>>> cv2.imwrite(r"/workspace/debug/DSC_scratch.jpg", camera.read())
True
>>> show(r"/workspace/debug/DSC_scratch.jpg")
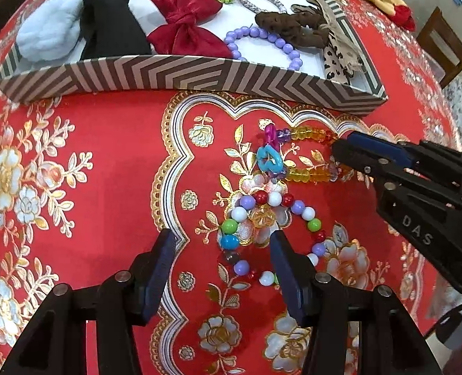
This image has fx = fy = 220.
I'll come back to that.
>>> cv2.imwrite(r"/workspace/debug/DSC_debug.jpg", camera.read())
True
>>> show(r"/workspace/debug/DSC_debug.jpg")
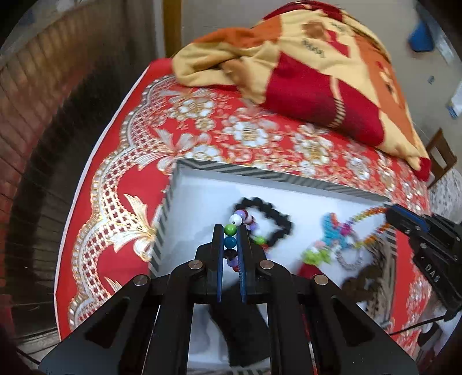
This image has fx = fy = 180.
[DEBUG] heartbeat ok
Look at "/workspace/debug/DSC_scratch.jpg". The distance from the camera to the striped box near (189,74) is 12.7 centimeters.
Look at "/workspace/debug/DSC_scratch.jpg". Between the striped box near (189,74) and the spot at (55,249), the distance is 14.6 centimeters.
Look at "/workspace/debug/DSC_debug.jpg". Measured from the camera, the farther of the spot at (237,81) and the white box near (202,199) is the spot at (237,81).
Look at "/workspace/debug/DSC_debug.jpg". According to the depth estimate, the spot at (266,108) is 26.9 centimeters from the camera.
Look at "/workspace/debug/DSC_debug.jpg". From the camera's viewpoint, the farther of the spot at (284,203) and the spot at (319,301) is the spot at (284,203).
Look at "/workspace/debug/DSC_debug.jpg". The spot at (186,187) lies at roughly 20.1 centimeters from the camera.
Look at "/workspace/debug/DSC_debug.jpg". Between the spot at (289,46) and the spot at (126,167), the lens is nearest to the spot at (126,167).
